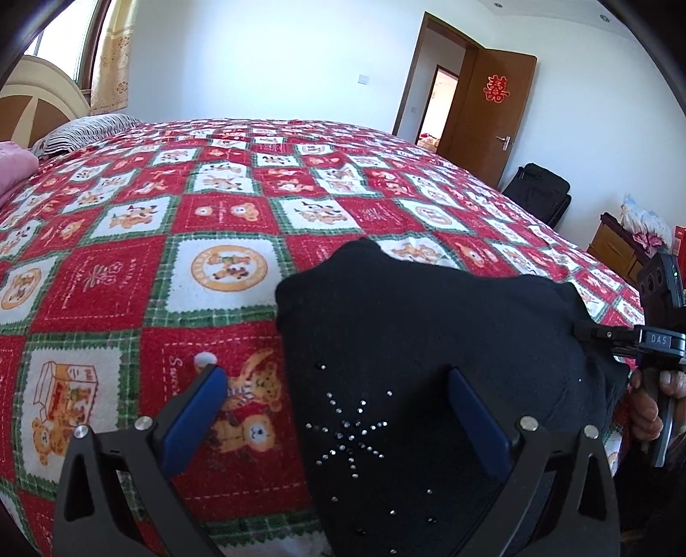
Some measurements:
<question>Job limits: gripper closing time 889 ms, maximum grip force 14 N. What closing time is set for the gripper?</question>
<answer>The gripper closing time is set to 889 ms.</answer>
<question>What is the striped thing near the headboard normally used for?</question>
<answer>It looks like a pillow, which is normally used to rest your head on while sleeping.</answer>
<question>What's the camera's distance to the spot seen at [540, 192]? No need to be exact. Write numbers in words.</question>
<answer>one hundred sixty centimetres</answer>
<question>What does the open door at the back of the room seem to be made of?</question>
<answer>It seems to be made of brown wood, with a metal handle.</answer>
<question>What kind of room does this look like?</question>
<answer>It looks like a bedroom, with a large bed filling most of the view.</answer>
